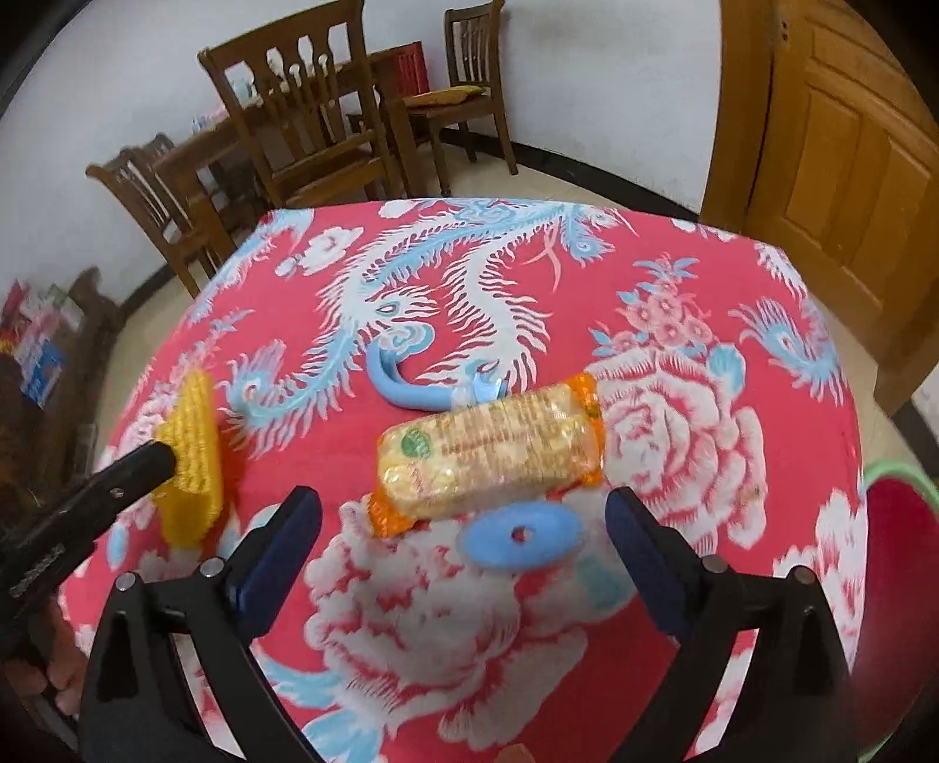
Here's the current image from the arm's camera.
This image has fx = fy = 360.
Input: Camera directions only: what left/right, up/down and forward/back move takes the snack packet near (490, 449) to the blue disc near (523, 537)?
A) right 1.3cm / down 3.7cm / back 0.3cm
B) right 1.3cm / up 3.7cm / back 0.3cm
Output: A
Input: Is the snack packet too wide to fit in a gripper that opens to 10cm?
A) No
B) Yes
Output: A
